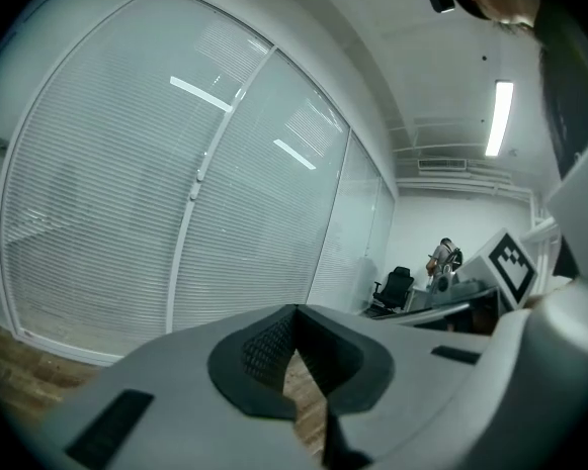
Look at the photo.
Operator: In this image, is the spot at x=204, y=218 over 0.4 m away from the camera? Return a boolean.
Robot: true
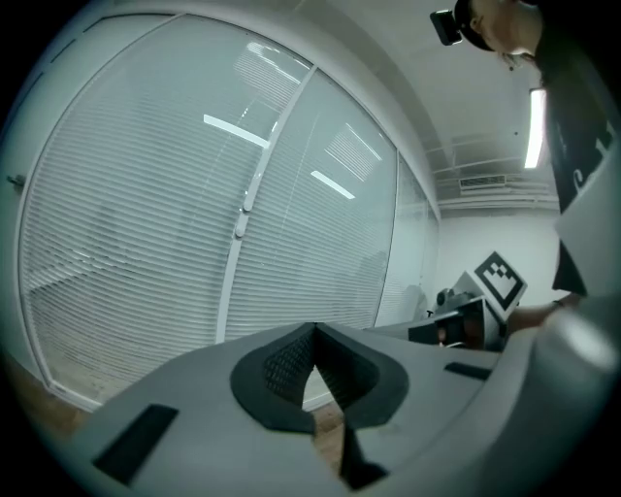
Operator: In this image, is the spot at x=277, y=200 over 0.42 m away from the camera? Return a boolean.
Robot: true
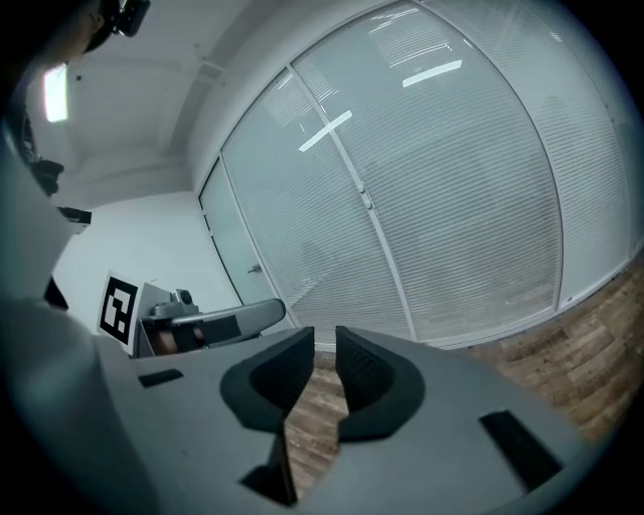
Operator: In this image, is the spot at x=375, y=299 over 0.6 m away from the camera? Return a boolean.
Robot: true
